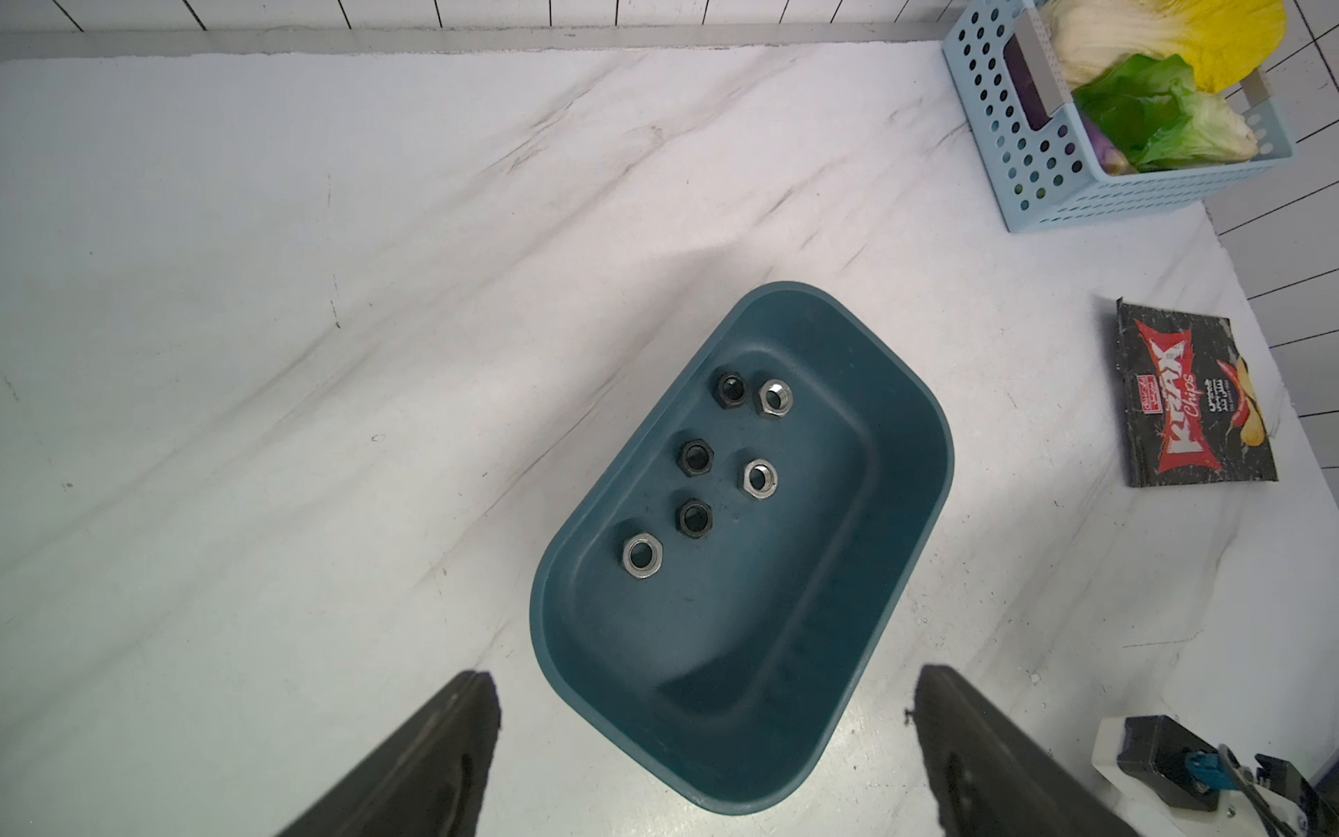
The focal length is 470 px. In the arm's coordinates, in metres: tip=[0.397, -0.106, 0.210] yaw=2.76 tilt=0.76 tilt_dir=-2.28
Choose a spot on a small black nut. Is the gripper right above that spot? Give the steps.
Small black nut: pixel (732, 388)
Spot straight below the gripper: (597, 593)
Gap right in the picture ≈ 0.083 m
Gap up in the picture ≈ 0.121 m
Picture right, in the arm's axes = (cos(yaw), sin(yaw)) = (cos(2.76), sin(2.76)) = (-0.928, 0.372)
Picture up, in the arm's axes = (-sin(yaw), cos(yaw)) = (-0.372, -0.928)
Move = gap right × picture right + gap up × picture up = 0.083 × (-0.928, 0.372) + 0.121 × (-0.372, -0.928) = (-0.122, -0.081) m
New position = tip + move = (0.397, -0.106) + (-0.122, -0.081) = (0.275, -0.187) m
Length of the move = √((-0.122)² + (-0.081)²) = 0.146 m
Lined up (within 0.02 m)? 0.146 ≥ 0.02, so no
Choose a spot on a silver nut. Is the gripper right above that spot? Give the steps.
Silver nut: pixel (639, 559)
Spot straight below the gripper: (597, 593)
Gap right in the picture ≈ 0.024 m
Gap up in the picture ≈ 0.017 m
Picture right, in the arm's axes = (cos(yaw), sin(yaw)) = (cos(2.76), sin(2.76)) = (-0.928, 0.372)
Picture up, in the arm's axes = (-sin(yaw), cos(yaw)) = (-0.372, -0.928)
Move = gap right × picture right + gap up × picture up = 0.024 × (-0.928, 0.372) + 0.017 × (-0.372, -0.928) = (-0.029, -0.007) m
New position = tip + move = (0.397, -0.106) + (-0.029, -0.007) = (0.368, -0.113) m
Length of the move = √((-0.029)² + (-0.007)²) = 0.030 m
Lined up (within 0.02 m)? 0.030 ≥ 0.02, so no
